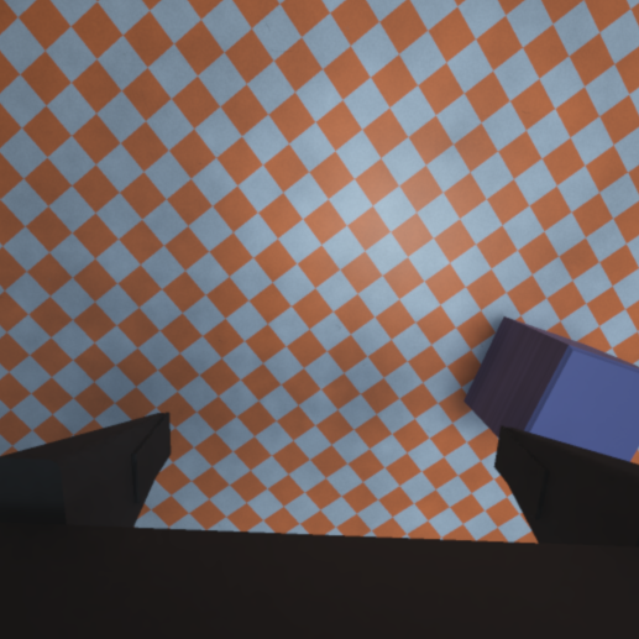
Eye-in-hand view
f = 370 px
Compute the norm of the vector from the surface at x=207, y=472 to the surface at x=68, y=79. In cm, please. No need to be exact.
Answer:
Straight line: 19cm.
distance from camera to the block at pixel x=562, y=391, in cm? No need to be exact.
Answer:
Approximately 14cm.
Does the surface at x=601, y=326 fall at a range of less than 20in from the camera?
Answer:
Yep.
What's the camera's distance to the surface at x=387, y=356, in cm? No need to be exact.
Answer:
I'd estimate 19cm.
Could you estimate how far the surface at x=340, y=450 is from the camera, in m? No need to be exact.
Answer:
Close to 0.20m.
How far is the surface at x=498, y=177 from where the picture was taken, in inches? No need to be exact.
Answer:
7in.
